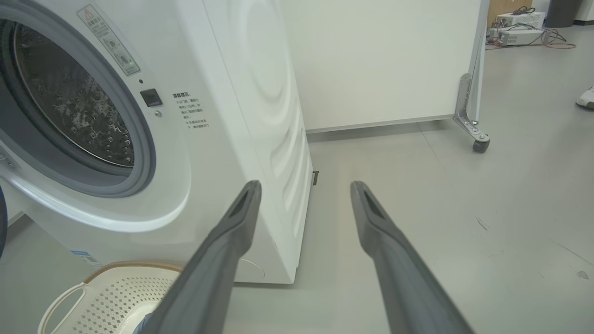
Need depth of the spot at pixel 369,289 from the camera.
0.503 m

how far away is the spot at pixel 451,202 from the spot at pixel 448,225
0.090 m

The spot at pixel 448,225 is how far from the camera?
0.588 m

